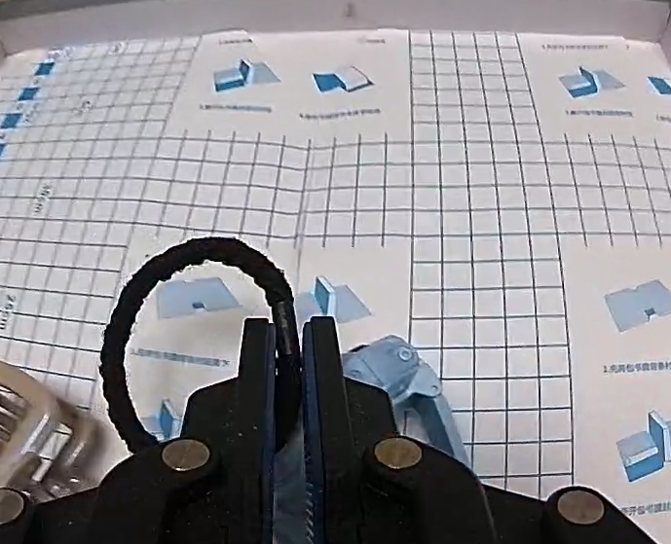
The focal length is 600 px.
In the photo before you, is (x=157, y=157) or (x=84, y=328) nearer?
(x=84, y=328)

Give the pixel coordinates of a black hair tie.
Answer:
[167, 264]

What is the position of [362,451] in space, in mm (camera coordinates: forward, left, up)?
(86, -4, -27)

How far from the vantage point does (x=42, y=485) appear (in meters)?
0.15

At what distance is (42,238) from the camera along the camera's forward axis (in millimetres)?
210

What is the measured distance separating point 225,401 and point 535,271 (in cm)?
12.5

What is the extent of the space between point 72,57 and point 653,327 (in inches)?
10.98

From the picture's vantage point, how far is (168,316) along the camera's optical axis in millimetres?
191

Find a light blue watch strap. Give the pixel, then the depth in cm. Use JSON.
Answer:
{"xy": [395, 371], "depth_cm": 14.1}

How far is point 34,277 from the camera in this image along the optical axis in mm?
202

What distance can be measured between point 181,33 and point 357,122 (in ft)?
0.33

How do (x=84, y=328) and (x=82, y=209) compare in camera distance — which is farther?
(x=82, y=209)

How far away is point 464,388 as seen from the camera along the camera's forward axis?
6.77 inches

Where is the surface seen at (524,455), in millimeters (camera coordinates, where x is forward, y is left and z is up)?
(160, -54, -53)

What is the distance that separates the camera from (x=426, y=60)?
0.783 ft

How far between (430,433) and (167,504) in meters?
0.08

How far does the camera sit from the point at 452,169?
0.21 meters

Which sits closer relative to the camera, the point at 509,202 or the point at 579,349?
the point at 579,349

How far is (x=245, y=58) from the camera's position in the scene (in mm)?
246
